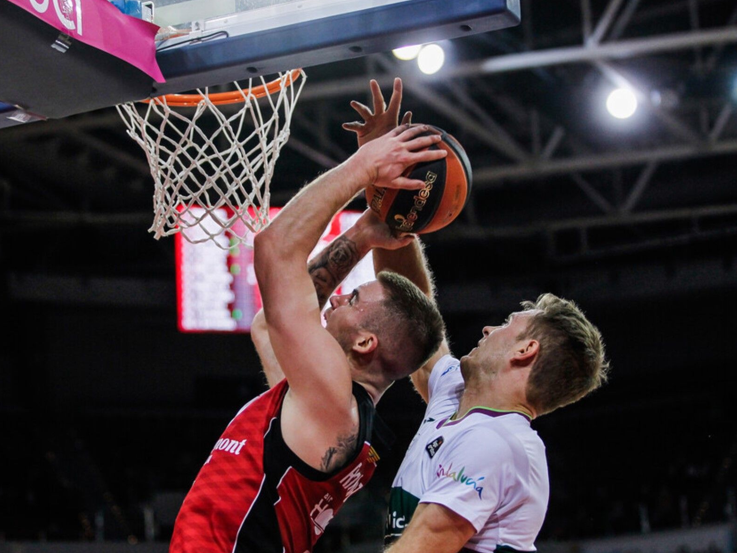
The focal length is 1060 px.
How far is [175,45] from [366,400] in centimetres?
112

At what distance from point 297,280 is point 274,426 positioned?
1.31ft

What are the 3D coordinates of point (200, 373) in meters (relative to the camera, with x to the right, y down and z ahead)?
(-2.89, 1.66, 18.08)

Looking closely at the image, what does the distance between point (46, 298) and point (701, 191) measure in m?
9.40

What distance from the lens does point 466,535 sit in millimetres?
2493

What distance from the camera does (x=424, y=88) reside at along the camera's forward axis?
34.9 ft

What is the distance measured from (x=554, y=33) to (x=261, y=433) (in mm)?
9198

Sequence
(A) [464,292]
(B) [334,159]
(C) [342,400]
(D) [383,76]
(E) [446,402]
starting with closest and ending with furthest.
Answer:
(C) [342,400] → (E) [446,402] → (D) [383,76] → (B) [334,159] → (A) [464,292]

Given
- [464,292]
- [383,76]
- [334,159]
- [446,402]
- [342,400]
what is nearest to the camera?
[342,400]

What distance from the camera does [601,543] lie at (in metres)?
12.6

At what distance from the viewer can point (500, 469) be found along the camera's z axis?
2569 mm

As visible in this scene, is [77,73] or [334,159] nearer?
[77,73]

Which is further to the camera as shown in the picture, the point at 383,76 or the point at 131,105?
the point at 383,76

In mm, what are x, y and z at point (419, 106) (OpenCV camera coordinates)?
(602, -1995, 12437)

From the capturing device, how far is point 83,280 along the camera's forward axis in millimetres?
15416

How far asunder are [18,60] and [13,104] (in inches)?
8.8

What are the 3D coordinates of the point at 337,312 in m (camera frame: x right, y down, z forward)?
(-0.09, 0.10, 2.93)

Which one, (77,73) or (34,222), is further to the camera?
(34,222)

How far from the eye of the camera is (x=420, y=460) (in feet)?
9.39

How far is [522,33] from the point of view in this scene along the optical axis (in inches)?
407

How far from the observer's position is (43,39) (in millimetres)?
2628

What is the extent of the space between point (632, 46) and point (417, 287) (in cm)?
660

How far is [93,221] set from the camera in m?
13.9
